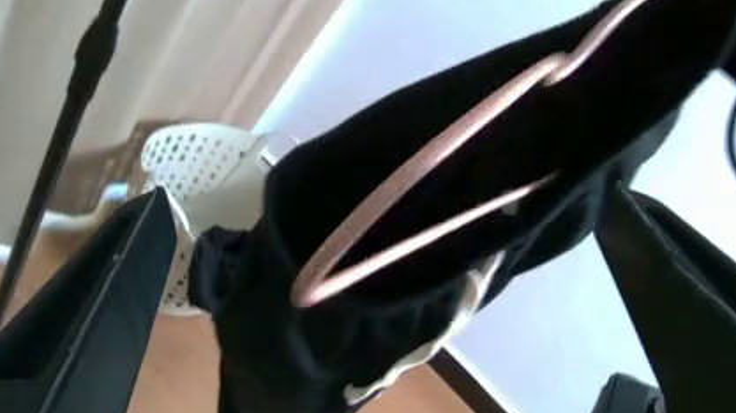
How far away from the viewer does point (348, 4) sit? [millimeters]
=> around 1574 millimeters
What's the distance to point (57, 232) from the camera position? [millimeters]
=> around 1293 millimeters
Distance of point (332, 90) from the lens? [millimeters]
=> around 1650 millimeters
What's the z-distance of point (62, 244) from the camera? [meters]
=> around 1.284 meters
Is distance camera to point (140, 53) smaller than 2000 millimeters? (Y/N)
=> Y
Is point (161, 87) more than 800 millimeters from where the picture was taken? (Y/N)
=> Y
